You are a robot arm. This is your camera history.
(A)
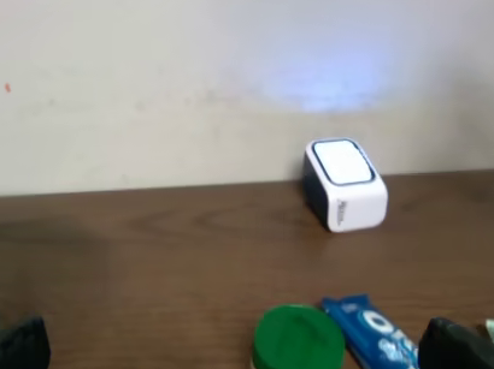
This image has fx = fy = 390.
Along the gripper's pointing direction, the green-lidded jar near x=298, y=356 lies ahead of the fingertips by 12.7 cm.
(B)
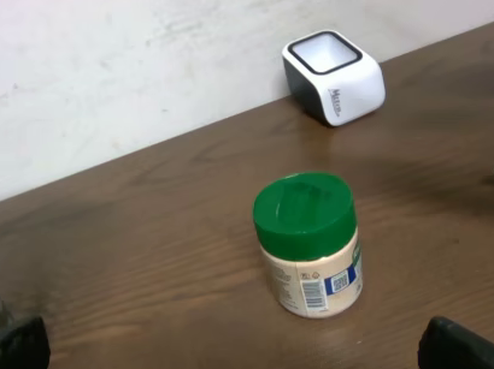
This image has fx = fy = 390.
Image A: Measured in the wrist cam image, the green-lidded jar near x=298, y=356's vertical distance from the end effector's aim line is 14.7 cm down.
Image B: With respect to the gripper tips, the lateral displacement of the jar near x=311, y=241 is 4.9 cm to the right.
